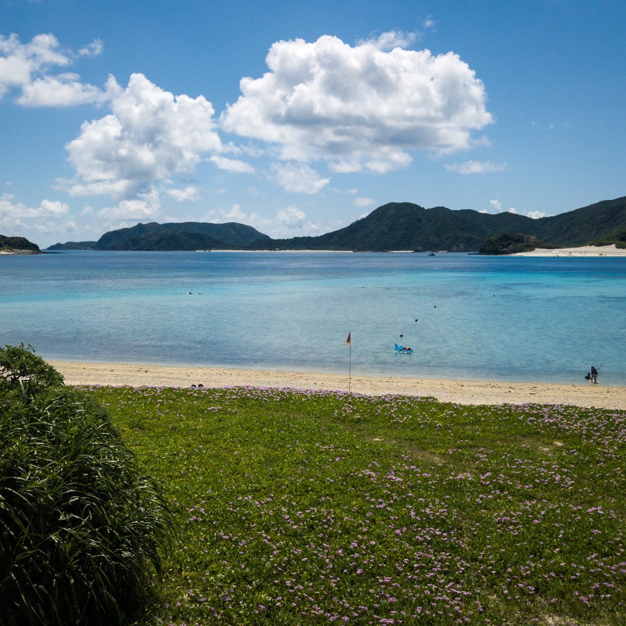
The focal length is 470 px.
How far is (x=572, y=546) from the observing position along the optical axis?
10.6m

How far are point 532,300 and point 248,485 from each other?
251ft

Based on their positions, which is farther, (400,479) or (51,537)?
(400,479)

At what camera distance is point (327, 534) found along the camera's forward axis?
11008mm

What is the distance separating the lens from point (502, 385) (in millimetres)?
29969

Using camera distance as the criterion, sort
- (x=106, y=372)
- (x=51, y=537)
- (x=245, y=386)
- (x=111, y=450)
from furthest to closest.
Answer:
1. (x=106, y=372)
2. (x=245, y=386)
3. (x=111, y=450)
4. (x=51, y=537)

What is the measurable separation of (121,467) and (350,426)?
12.1 metres

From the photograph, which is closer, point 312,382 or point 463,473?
point 463,473

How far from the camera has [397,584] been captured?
9.42 m

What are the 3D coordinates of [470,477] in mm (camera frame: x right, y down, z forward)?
(4776, 4981, 14266)

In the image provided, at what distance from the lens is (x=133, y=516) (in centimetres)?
790

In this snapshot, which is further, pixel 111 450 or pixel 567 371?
pixel 567 371

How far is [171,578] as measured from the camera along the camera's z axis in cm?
933

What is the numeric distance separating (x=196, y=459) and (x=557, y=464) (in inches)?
456

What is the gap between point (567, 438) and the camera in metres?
17.5

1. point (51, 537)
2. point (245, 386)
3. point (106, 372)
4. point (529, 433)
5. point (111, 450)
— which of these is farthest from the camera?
point (106, 372)

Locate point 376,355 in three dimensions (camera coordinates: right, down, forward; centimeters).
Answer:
(534, 358, 3972)

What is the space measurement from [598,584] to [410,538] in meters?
3.78

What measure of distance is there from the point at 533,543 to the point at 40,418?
35.2ft

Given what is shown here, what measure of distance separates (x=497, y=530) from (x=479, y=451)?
5235 millimetres

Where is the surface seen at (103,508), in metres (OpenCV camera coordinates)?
(-3.28, 3.06, 7.37)

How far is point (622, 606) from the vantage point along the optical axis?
8.86m

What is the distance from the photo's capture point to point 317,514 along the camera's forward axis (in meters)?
11.8
